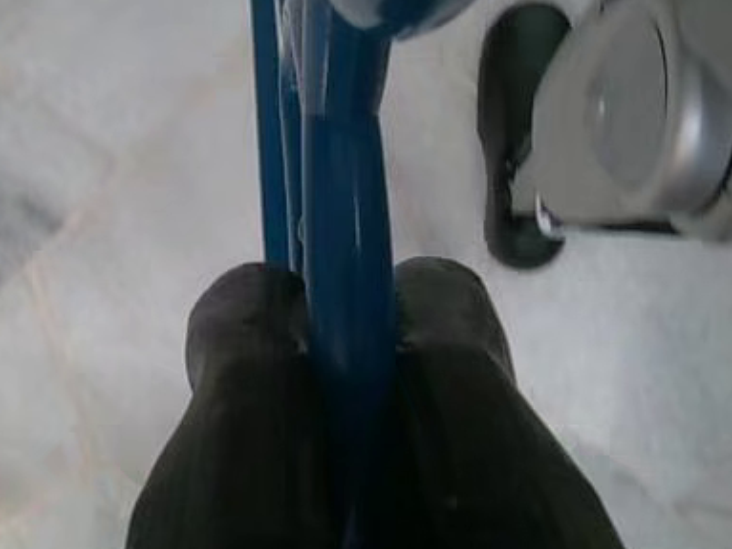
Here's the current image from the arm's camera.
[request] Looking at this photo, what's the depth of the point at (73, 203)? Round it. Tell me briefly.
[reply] About 61 centimeters.
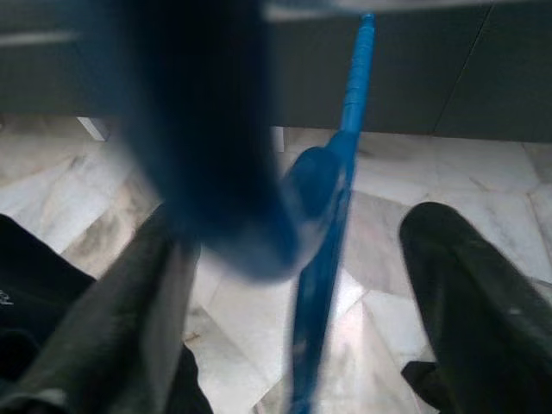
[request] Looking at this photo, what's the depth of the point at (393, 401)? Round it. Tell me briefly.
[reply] About 66 centimeters.
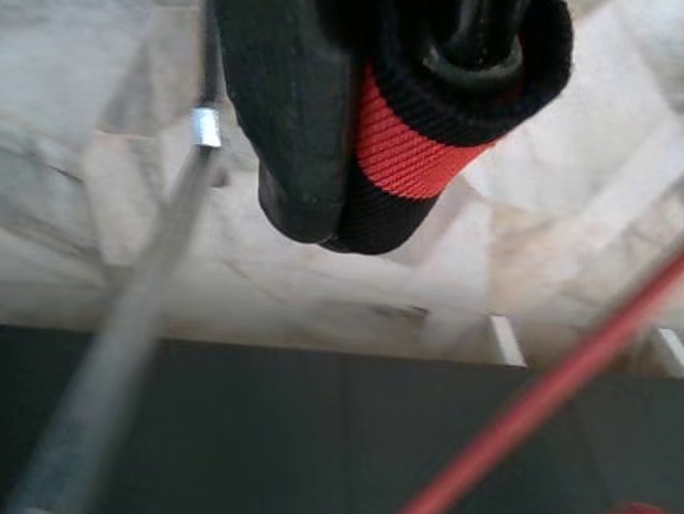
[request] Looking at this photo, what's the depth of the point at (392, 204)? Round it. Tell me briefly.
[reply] About 7 centimeters.
